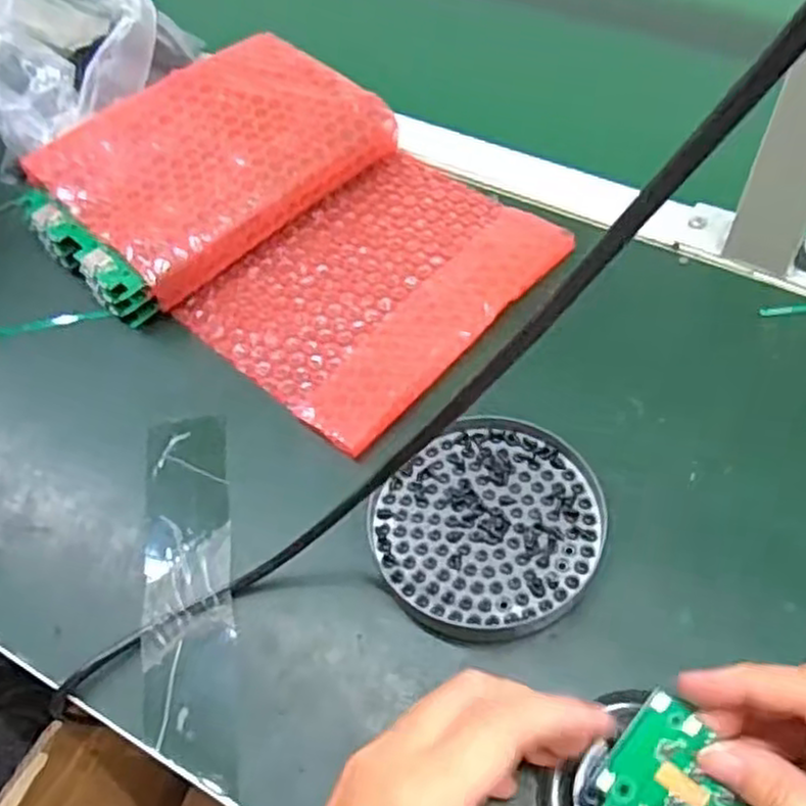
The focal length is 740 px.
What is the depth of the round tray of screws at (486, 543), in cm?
37.3
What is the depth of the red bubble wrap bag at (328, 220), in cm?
46.2
